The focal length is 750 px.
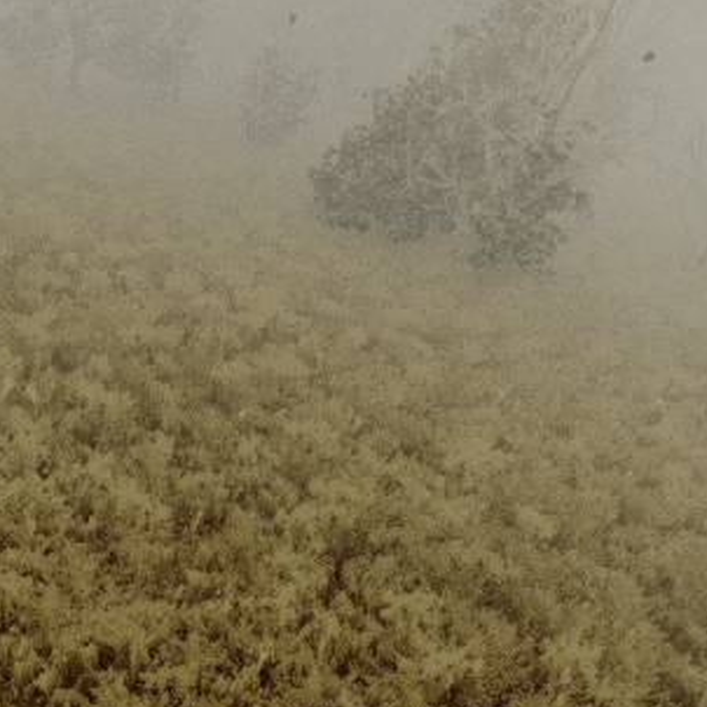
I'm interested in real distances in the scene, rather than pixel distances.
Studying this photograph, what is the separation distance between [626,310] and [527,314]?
14.7 feet

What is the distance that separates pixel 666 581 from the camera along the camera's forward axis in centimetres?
842

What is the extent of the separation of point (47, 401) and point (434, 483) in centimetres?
445

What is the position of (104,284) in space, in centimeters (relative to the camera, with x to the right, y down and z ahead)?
(-395, -110, 1151)

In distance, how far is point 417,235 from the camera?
1861cm

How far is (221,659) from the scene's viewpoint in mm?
5258

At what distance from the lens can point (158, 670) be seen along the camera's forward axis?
4950 millimetres

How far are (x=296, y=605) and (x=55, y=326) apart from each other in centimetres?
626

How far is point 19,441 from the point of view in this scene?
684 centimetres

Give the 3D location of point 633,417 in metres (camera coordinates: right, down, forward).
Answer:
(4.01, 1.03, 12.16)

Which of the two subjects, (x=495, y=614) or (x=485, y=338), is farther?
(x=485, y=338)

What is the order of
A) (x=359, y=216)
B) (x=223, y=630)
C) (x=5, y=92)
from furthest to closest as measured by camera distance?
(x=5, y=92) → (x=359, y=216) → (x=223, y=630)

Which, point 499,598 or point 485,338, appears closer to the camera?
point 499,598

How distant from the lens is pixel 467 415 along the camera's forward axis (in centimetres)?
1056

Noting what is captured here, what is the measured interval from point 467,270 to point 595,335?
399 cm

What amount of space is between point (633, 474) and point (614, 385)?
3.22m

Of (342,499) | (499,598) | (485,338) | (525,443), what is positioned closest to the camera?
(499,598)

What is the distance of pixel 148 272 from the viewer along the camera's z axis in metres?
12.8

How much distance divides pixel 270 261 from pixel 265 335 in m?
3.05

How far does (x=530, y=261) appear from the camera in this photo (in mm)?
18192

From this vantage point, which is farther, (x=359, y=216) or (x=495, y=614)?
(x=359, y=216)

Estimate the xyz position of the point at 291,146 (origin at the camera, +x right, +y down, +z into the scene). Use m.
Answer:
(-2.54, -7.68, 29.34)
